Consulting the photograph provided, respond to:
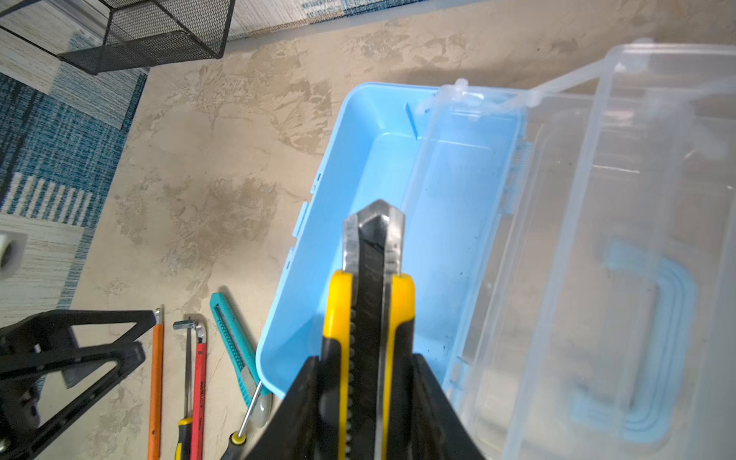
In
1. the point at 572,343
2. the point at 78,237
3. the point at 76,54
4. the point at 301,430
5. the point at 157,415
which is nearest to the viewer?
the point at 301,430

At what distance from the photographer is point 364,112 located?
0.27 m

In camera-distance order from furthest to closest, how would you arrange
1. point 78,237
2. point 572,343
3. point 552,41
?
point 78,237 > point 552,41 > point 572,343

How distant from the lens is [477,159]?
0.26m

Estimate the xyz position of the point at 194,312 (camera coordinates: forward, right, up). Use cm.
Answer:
(36.4, -23.7, -11.2)

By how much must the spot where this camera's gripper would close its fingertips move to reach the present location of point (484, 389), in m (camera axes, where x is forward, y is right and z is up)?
(0.126, 0.103, -0.079)

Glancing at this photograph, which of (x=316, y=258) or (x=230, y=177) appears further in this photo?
(x=230, y=177)

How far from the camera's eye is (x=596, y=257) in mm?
210

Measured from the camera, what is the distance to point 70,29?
49.0 centimetres

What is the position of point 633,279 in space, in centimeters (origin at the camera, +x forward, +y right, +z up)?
(20.0, 20.8, -3.8)

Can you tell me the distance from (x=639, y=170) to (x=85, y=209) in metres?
0.87

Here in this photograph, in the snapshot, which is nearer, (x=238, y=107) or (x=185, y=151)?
(x=238, y=107)

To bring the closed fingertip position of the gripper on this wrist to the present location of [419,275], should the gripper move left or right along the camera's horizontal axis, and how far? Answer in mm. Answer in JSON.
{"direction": "right", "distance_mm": 57}

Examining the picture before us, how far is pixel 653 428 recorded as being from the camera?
0.18 m

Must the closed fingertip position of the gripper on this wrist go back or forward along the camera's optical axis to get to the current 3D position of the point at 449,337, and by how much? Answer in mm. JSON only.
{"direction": "forward", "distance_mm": 142}

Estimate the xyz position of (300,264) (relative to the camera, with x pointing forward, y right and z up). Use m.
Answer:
(0.240, -0.058, -0.032)

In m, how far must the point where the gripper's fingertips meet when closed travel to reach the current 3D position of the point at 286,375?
0.17

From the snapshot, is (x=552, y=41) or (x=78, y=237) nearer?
(x=552, y=41)

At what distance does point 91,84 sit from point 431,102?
0.70m

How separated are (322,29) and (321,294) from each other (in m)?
0.36

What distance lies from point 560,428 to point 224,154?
0.49m

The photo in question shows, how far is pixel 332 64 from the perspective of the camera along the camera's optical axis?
0.36 meters

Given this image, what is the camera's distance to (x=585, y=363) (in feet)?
0.66

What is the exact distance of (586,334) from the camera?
7.99 inches

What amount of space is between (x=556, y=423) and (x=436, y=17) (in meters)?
0.40

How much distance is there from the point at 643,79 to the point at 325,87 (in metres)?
0.32

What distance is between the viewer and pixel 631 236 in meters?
0.20
